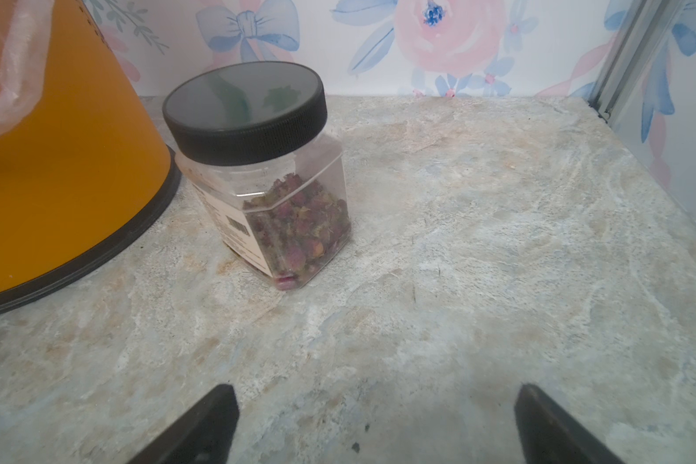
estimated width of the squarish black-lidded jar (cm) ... 8.5
